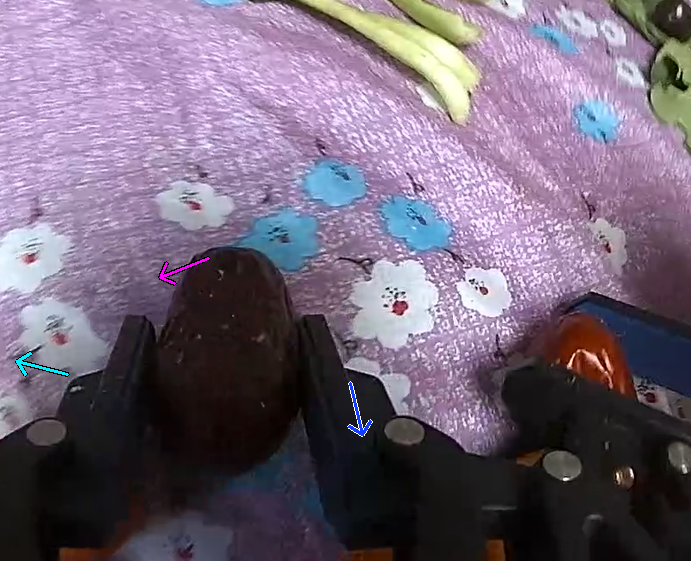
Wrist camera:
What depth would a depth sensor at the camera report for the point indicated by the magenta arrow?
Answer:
13.8 cm
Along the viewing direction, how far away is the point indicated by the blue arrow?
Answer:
8.6 cm
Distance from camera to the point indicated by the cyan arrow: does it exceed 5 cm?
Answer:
yep
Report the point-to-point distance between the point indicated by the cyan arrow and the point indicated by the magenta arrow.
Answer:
4.6 cm
